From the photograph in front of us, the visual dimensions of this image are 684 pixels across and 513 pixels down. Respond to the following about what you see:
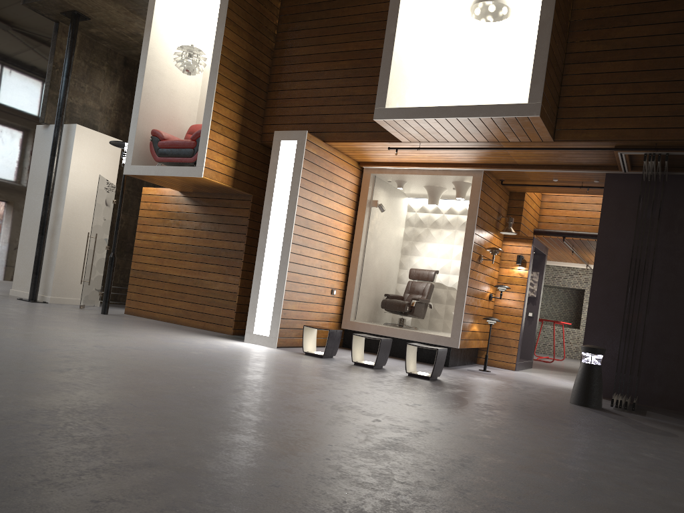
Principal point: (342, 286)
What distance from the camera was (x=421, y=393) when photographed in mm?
5930

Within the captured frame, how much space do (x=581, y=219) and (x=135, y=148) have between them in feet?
26.1

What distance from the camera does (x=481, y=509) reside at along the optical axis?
2.63 m

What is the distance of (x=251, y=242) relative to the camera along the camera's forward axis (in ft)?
30.9

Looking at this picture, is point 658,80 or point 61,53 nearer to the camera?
point 658,80

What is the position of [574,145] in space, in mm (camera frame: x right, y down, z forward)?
(2832, -1710, 7219)

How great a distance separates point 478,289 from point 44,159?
8.10 metres

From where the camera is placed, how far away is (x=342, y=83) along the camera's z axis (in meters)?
8.67

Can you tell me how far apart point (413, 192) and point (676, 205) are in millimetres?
4397

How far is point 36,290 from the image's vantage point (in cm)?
1029

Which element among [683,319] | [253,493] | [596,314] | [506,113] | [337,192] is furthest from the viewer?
[337,192]

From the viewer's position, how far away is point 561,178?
349 inches

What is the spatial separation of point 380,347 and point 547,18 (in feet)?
13.7

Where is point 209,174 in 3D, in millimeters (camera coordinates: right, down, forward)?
(-1882, -1581, 8398)

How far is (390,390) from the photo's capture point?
5817 mm

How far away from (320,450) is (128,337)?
4.57 meters

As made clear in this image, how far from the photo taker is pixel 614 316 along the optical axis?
7969mm

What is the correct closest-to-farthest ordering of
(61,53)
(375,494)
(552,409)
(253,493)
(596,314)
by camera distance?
1. (253,493)
2. (375,494)
3. (552,409)
4. (596,314)
5. (61,53)

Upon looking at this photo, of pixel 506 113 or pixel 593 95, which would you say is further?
pixel 593 95

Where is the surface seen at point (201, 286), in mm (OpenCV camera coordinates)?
(-2290, 13, 9638)

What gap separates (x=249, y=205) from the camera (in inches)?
367

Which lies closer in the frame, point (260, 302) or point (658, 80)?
point (658, 80)

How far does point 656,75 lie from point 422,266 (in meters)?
5.18
